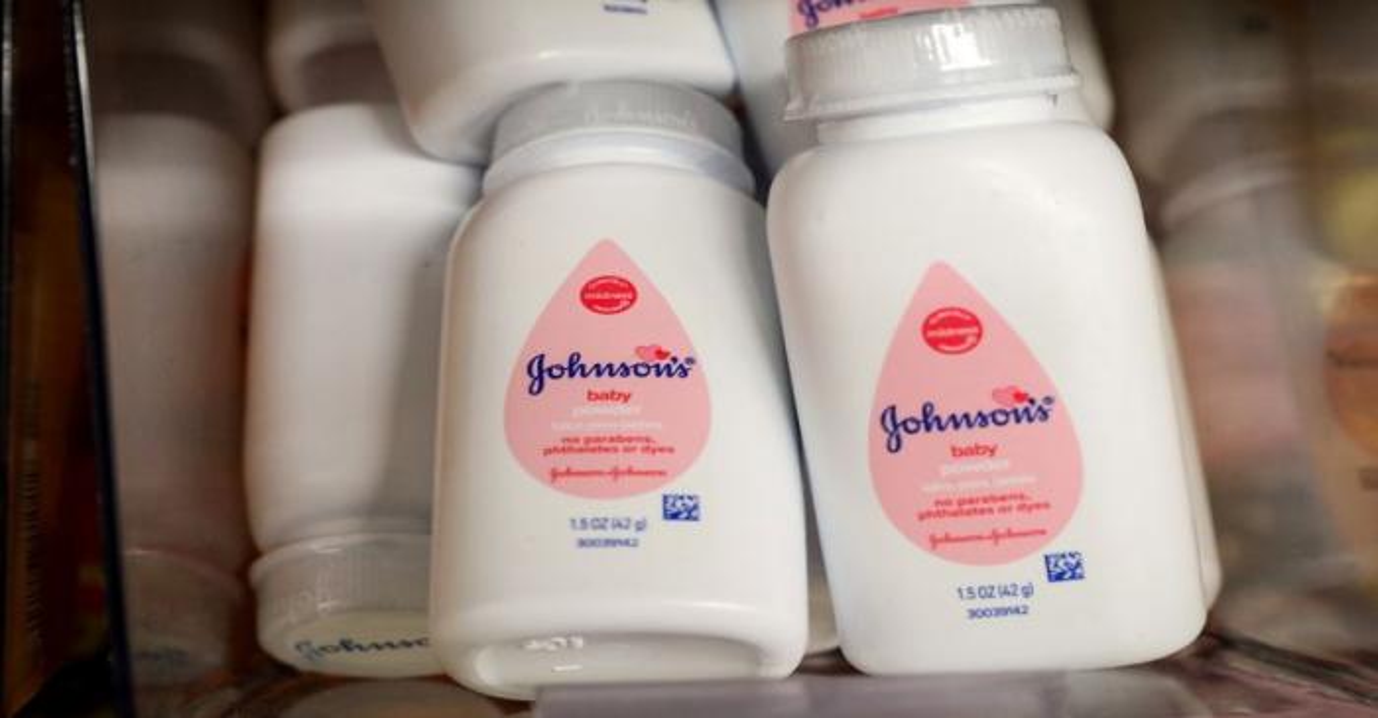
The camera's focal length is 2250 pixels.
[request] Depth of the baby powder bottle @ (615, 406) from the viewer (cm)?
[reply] The camera is separated from the baby powder bottle @ (615, 406) by 35.0 centimetres.
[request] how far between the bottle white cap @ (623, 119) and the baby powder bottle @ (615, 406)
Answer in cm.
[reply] In the real scene, the bottle white cap @ (623, 119) and the baby powder bottle @ (615, 406) are separated by 5.0 centimetres, point to point.
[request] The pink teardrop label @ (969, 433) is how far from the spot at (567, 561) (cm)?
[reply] The estimated distance from the pink teardrop label @ (969, 433) to the spot at (567, 561) is 6.5 centimetres.
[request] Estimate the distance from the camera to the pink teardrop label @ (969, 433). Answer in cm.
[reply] The depth of the pink teardrop label @ (969, 433) is 34.6 centimetres.
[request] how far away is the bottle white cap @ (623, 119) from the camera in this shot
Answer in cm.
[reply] The depth of the bottle white cap @ (623, 119) is 36.8 centimetres.
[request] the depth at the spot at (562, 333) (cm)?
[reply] The estimated depth of the spot at (562, 333) from the camera is 35.4 centimetres.
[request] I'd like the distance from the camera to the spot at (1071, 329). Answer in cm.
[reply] The depth of the spot at (1071, 329) is 34.5 centimetres.
